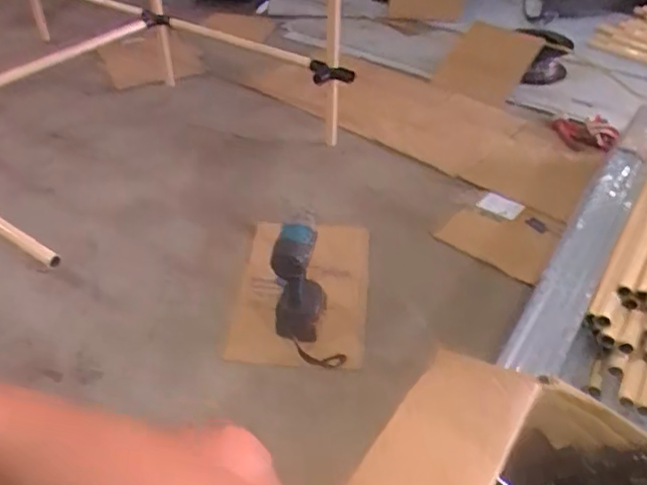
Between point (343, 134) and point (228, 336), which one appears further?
point (343, 134)

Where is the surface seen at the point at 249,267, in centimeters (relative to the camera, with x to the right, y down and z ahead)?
(-15.4, 5.2, 123.9)

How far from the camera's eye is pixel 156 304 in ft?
3.884

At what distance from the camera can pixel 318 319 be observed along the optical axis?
112.9 centimetres

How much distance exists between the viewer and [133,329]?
117.5 cm

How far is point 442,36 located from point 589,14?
0.604 m

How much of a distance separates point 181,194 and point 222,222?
0.430ft

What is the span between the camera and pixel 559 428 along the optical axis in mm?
759

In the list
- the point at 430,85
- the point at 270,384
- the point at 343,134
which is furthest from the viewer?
the point at 430,85

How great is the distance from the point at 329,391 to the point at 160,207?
0.610 meters

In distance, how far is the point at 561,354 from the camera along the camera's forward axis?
929 mm

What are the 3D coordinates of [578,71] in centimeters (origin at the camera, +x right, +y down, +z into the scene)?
(99.6, -66.6, 231.1)

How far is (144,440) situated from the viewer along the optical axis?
0.255 m

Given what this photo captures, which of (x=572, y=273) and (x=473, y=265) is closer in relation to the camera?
(x=572, y=273)

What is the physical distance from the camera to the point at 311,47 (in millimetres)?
2054

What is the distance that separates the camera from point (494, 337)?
4.189 ft

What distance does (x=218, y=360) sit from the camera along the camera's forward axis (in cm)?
107.9

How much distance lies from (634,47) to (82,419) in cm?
262.8

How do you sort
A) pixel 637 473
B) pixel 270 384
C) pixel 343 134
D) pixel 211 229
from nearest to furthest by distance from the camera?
pixel 637 473
pixel 270 384
pixel 211 229
pixel 343 134

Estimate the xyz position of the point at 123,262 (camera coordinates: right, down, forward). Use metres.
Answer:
(-0.433, 0.042, 1.285)

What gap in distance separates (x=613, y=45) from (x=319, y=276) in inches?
70.89

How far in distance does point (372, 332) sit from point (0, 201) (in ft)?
3.144
